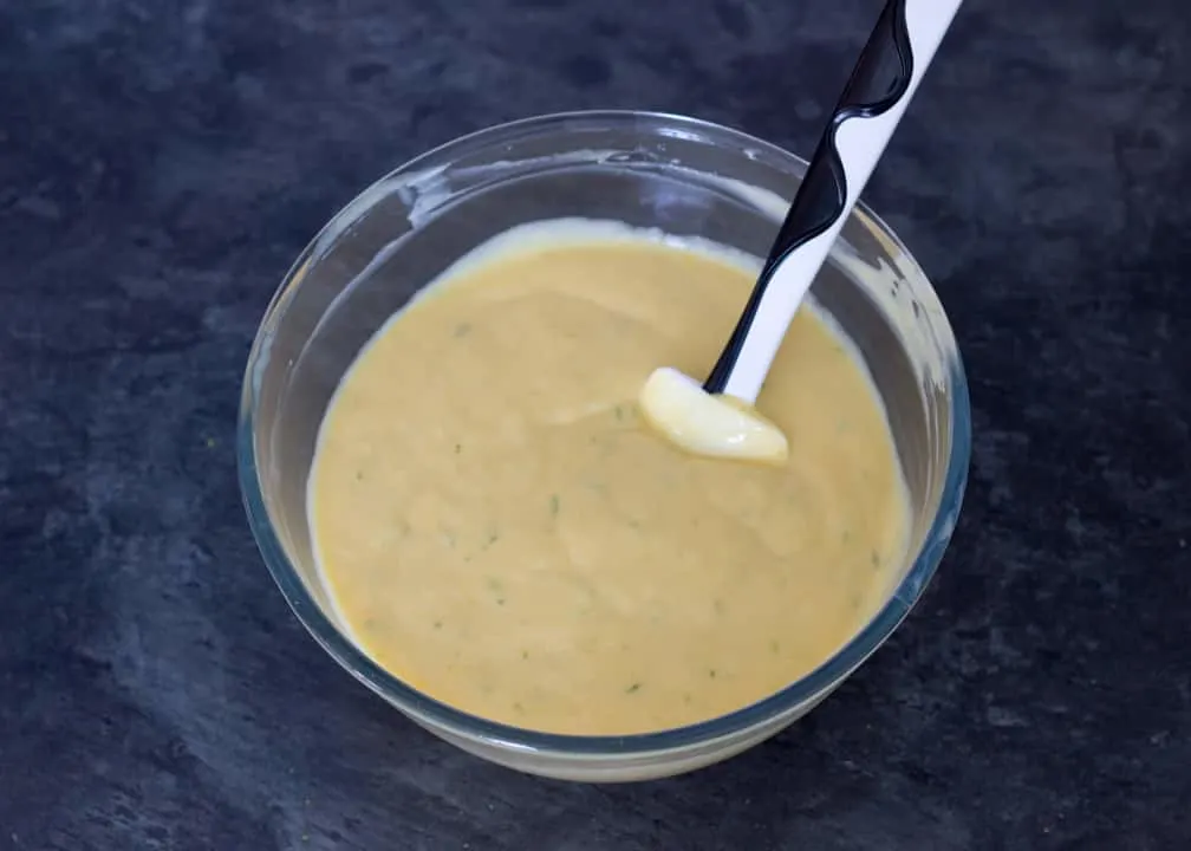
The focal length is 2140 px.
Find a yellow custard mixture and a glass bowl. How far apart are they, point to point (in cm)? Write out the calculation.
Yellow custard mixture: pixel (594, 502), depth: about 60.1 cm
Glass bowl: pixel (635, 195), depth: about 68.1 cm
Gap across the image: about 9.6 cm
Depth gap = 68.1 - 60.1 = 8.0 cm
Total distance = sqrt(gap across the image^2 + depth gap^2) = sqrt(9.6^2 + 8.0^2) = 12.5 cm
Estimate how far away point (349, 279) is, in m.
0.657
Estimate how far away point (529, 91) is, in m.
0.754
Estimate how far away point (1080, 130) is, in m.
0.734
